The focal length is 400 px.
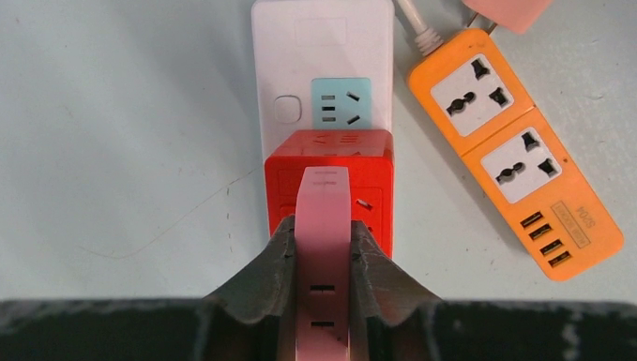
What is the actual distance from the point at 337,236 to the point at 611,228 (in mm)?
197

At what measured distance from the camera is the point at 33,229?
1.082ft

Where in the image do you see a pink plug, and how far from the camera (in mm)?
(324, 261), 118 mm

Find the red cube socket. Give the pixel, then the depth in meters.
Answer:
[372, 162], 0.176 meters

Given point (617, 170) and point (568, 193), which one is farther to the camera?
point (617, 170)

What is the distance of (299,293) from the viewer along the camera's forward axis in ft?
0.306

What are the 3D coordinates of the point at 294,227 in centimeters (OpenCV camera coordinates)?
(-0.8, 1.5, 12.8)

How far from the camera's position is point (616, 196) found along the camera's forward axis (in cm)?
25.0

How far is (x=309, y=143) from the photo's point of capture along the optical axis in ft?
0.667

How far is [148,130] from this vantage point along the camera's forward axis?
287mm

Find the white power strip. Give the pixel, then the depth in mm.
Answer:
(321, 45), 220 mm

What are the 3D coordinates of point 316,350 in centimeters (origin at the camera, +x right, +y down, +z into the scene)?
(0.0, 5.2, 12.3)

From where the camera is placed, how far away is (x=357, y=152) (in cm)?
18.3

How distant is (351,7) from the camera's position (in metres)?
0.212

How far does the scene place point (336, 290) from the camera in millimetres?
119

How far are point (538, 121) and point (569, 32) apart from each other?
0.060 metres

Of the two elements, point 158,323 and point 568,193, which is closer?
point 158,323

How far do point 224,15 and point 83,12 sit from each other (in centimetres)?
9.7

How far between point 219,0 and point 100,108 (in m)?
0.116

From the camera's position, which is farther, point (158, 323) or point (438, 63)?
point (438, 63)
